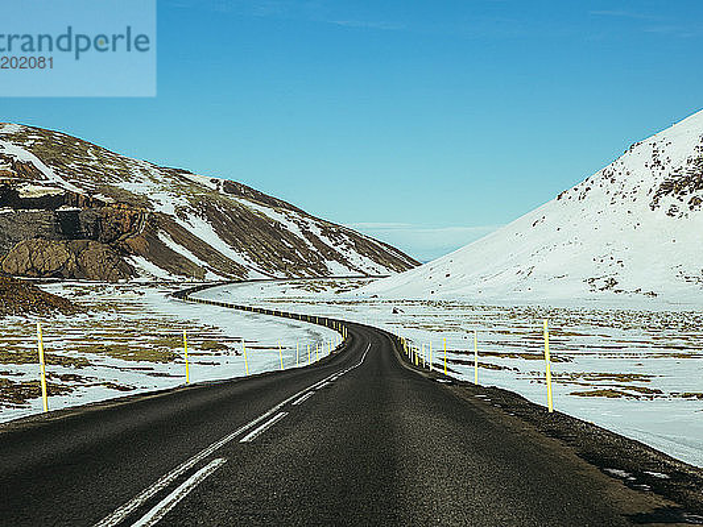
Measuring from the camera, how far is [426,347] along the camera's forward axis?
48448mm

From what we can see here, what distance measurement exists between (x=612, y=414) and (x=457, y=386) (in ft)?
14.7

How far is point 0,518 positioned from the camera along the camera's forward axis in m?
5.93

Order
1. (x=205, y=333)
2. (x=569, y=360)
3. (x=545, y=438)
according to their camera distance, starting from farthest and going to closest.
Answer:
(x=205, y=333) → (x=569, y=360) → (x=545, y=438)

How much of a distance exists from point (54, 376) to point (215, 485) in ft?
66.2

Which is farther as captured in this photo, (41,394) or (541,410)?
(41,394)

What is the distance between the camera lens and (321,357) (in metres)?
43.5

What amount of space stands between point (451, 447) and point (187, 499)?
420 centimetres

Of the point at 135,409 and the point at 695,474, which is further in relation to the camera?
the point at 135,409

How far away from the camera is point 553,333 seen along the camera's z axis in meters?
56.0

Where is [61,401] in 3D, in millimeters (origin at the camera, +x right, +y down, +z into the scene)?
(-8473, 4032, 18354)

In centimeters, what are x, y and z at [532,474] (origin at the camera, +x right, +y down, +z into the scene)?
(218, 256, 757)

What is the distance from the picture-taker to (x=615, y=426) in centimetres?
1414

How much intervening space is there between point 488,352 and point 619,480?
116 feet

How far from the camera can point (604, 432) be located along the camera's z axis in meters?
11.2

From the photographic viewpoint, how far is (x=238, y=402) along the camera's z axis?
47.6 feet

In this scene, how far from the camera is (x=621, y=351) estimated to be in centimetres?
4100

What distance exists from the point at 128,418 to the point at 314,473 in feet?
19.6

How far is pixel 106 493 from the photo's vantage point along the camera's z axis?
6758 mm

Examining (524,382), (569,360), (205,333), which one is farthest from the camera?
(205,333)

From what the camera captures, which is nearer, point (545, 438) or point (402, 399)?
point (545, 438)

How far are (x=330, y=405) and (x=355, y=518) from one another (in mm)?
8088

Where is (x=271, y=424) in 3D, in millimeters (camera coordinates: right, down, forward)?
(-1423, 2864, 11113)
